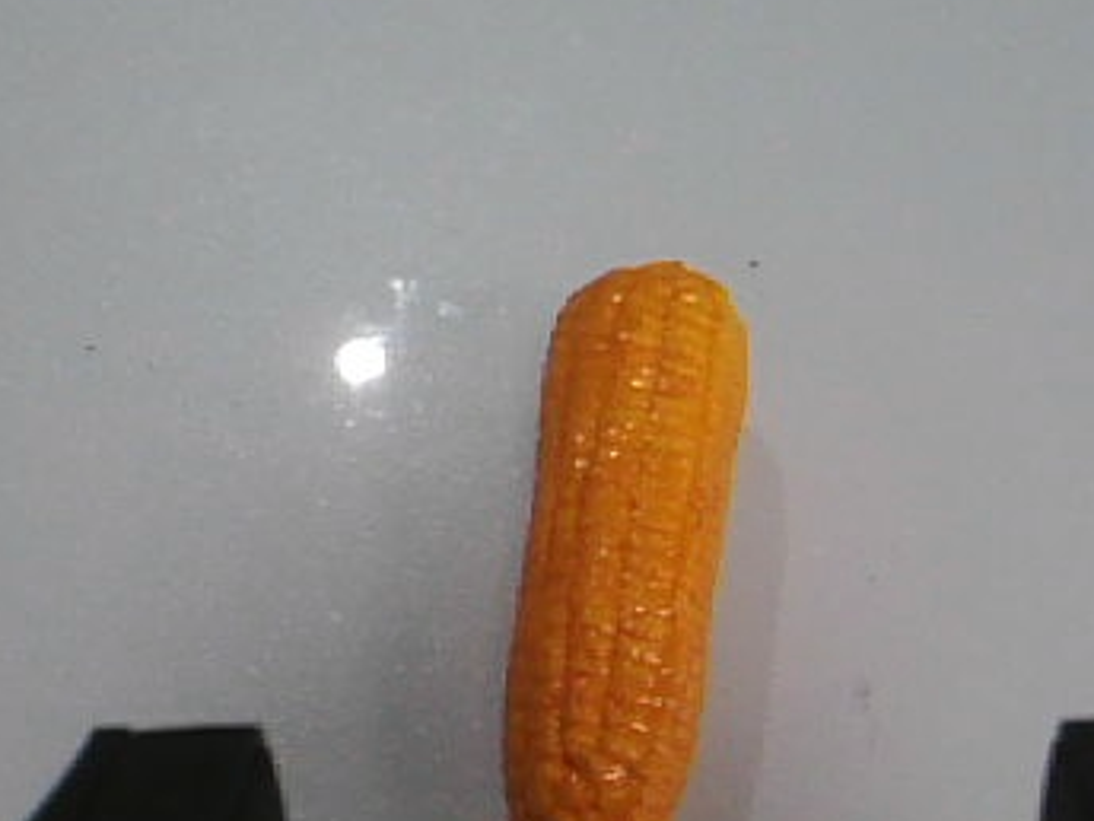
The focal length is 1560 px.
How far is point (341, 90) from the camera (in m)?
0.416
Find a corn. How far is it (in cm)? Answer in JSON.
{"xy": [647, 370], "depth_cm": 32.2}
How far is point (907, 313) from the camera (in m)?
0.378
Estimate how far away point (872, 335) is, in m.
0.376
